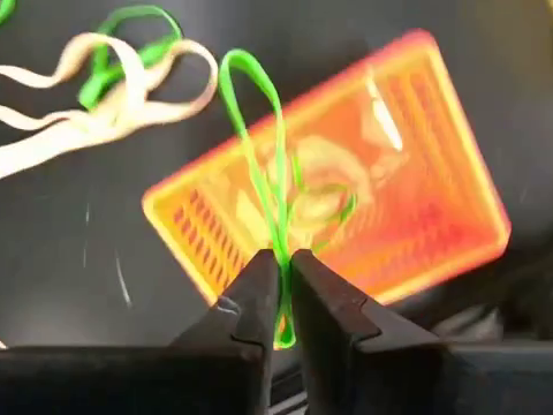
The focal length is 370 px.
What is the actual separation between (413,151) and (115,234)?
0.666 ft

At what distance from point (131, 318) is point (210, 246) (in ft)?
0.39

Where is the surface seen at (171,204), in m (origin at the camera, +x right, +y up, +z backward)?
(-0.055, 0.001, -0.192)

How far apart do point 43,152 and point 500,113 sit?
0.924 ft

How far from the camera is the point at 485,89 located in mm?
221

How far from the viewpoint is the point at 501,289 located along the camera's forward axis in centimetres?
26.2

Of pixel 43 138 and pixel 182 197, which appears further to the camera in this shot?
pixel 43 138

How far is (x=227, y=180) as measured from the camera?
0.769ft

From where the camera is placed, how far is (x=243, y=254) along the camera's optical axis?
0.25 meters

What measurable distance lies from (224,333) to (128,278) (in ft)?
0.77

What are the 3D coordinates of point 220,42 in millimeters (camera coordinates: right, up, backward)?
(-32, 94, -211)

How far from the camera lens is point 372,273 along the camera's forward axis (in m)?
0.23

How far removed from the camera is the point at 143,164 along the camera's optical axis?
23.7cm

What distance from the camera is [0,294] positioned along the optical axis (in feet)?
0.91

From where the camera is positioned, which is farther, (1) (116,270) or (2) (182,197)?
(1) (116,270)

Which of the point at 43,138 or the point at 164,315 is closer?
the point at 43,138

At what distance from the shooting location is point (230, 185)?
0.24 m
